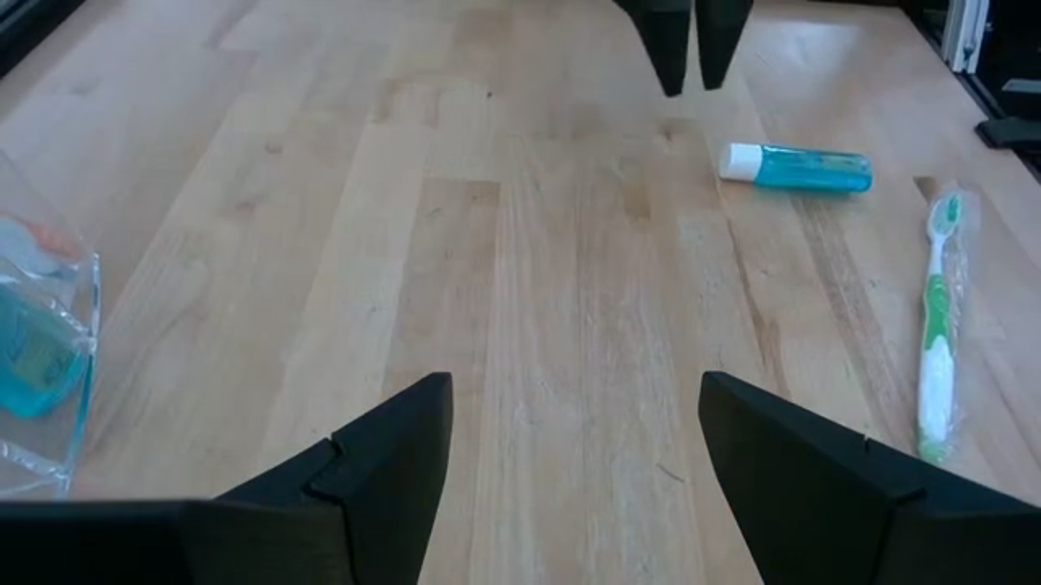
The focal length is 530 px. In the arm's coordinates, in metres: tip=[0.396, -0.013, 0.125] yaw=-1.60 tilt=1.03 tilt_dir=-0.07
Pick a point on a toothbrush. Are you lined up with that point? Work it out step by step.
Toothbrush: pixel (945, 213)
Going straight down, the gripper lands at: (529, 544)
Error right in the image ≈ 0.255 m
Error up in the image ≈ 0.187 m
Image right, in the arm's axes = (cos(yaw), sin(yaw)) = (cos(-1.60), sin(-1.60)) = (-0.029, -1.000)
Image up, in the arm's axes = (-sin(yaw), cos(yaw)) = (1.000, -0.029)
Move = error right × image right + error up × image up = 0.255 × (-0.029, -1.000) + 0.187 × (1.000, -0.029) = (0.180, -0.260) m
Goal = tip + move = (0.396, -0.013) + (0.180, -0.260) = (0.576, -0.273) m
Distance to move = √(0.180² + (-0.260)²) = 0.316 m
Lined up (within 0.02 m)? 0.316 ≥ 0.02, so no
